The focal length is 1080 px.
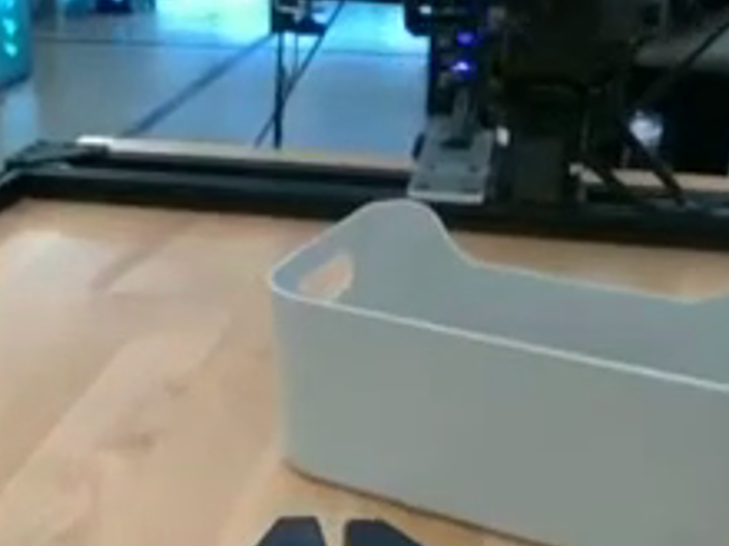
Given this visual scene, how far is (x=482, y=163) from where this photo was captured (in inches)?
32.18

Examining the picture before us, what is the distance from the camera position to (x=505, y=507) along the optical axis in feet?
1.36

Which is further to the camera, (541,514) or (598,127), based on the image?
(598,127)

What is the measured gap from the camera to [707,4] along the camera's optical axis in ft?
1.72

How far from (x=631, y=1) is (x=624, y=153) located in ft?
1.04

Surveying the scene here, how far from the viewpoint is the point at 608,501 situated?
39.5 cm

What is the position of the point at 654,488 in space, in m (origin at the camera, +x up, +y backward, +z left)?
(-0.076, -0.386, -0.100)

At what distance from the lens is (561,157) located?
0.74 metres

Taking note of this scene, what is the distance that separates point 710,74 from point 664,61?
0.160ft

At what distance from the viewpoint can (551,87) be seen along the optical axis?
722mm

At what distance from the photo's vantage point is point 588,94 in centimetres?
71.8

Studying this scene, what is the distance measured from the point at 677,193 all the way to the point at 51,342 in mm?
427

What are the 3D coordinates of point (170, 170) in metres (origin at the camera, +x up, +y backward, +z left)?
(0.077, -0.817, 0.149)

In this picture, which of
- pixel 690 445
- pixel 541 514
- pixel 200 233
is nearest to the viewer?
pixel 690 445

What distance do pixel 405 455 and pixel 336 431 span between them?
0.097ft

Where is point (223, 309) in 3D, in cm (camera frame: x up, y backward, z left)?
(-2.2, -61.4, 8.2)

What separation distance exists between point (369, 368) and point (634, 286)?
0.31m

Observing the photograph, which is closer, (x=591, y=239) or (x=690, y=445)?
(x=690, y=445)

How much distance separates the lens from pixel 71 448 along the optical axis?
1.515 feet

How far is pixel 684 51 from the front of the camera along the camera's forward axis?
1.04m

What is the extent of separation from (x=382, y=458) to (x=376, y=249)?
0.13 meters

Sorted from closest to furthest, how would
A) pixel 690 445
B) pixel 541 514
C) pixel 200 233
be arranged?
pixel 690 445
pixel 541 514
pixel 200 233

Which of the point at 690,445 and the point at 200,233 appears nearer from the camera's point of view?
the point at 690,445
